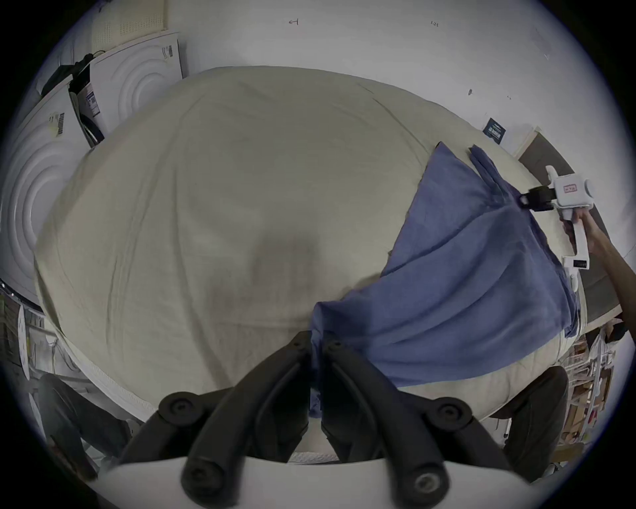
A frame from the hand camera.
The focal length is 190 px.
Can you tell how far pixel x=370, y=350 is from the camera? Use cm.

The camera is 14.0 cm from pixel x=370, y=350.

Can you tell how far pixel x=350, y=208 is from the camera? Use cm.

17.3 cm from the camera.

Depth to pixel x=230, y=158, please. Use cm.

Approximately 18.6 cm.

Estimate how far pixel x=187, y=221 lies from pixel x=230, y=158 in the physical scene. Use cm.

9.3 cm

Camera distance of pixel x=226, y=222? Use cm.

The depth is 15.0 cm.

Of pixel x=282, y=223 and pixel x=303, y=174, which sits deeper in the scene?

Pixel x=303, y=174, I'd say.

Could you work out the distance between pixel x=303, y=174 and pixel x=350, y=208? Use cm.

6.3 cm

